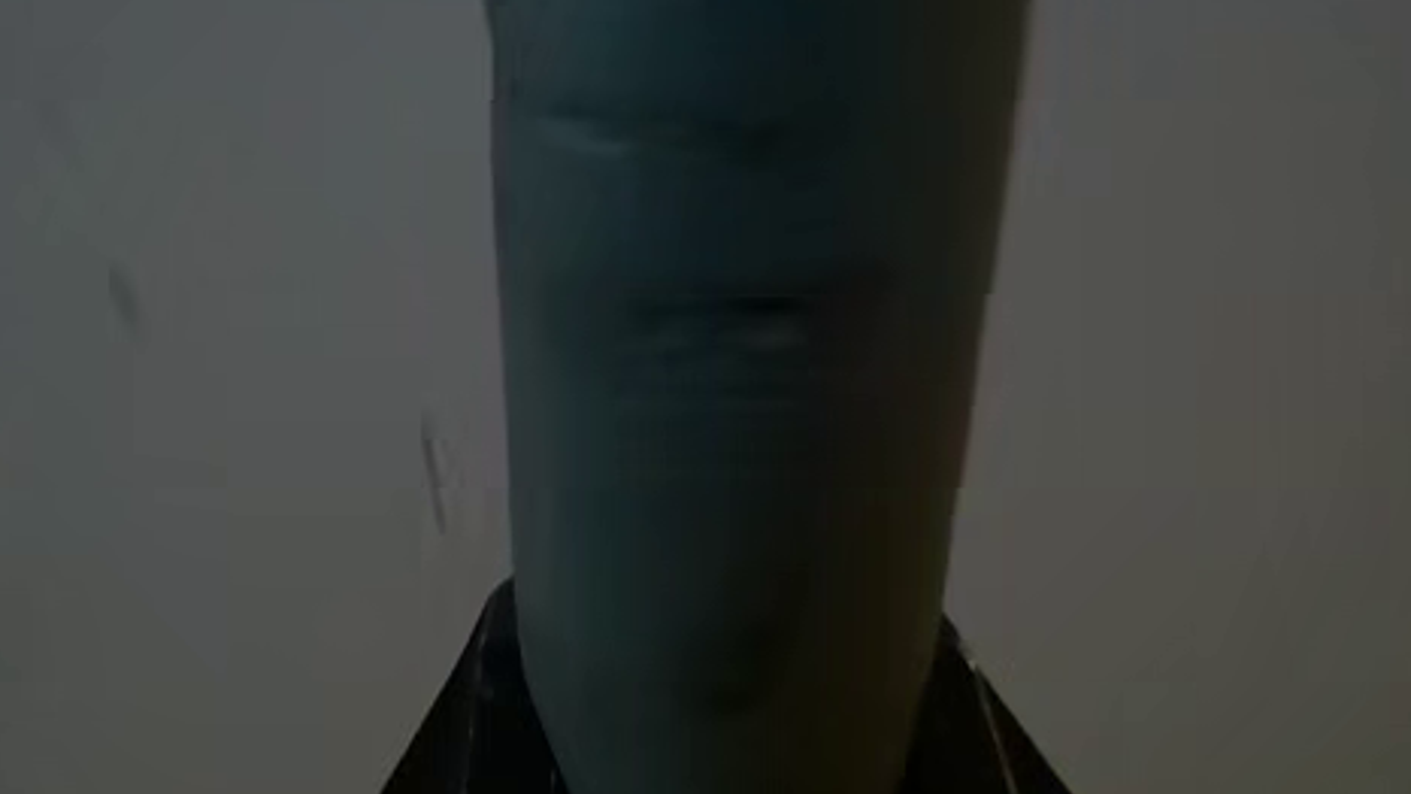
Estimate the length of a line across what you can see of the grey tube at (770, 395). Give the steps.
Physical size ≈ 2.4 cm
Edges: (507, 395), (970, 395)
Size in pixels = 970 - 507 = 463 px
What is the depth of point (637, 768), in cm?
6.6
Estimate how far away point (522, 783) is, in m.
0.071
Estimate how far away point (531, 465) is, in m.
0.065
